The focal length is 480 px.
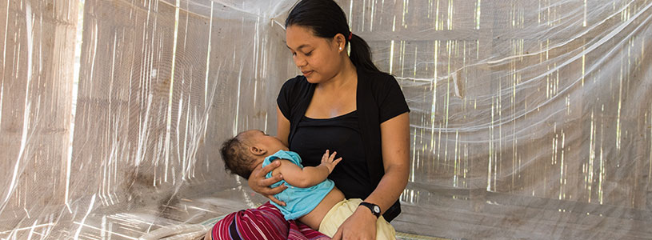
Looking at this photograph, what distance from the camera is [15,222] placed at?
1760 mm

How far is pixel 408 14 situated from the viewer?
2.73 metres

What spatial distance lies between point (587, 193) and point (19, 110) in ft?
8.27

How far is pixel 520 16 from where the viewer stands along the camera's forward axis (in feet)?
8.27

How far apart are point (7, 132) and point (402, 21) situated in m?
1.96

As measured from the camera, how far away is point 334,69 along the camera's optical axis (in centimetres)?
167

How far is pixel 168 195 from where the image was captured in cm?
238

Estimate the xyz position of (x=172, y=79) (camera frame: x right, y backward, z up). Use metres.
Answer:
(-0.73, -2.31, 0.19)

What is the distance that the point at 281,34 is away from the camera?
301cm

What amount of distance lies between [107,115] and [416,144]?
62.2 inches

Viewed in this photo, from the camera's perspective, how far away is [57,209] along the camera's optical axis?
6.20 ft

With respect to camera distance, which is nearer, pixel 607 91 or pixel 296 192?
pixel 296 192

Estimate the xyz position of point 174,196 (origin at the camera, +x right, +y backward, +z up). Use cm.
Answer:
(-75, -241, -38)

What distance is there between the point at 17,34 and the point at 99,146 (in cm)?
53

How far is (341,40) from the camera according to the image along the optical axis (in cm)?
167

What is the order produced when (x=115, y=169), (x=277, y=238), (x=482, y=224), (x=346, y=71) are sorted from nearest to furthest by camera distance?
(x=277, y=238) < (x=346, y=71) < (x=115, y=169) < (x=482, y=224)

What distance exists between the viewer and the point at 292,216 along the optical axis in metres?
1.50

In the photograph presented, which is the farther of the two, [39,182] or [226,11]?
[226,11]

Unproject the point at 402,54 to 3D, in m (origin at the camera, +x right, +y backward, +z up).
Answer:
(0.43, -2.73, 0.37)

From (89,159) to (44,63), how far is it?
418 millimetres

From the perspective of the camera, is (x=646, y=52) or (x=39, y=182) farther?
(x=646, y=52)

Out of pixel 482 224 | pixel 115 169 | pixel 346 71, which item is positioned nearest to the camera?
pixel 346 71

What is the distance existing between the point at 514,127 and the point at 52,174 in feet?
7.04
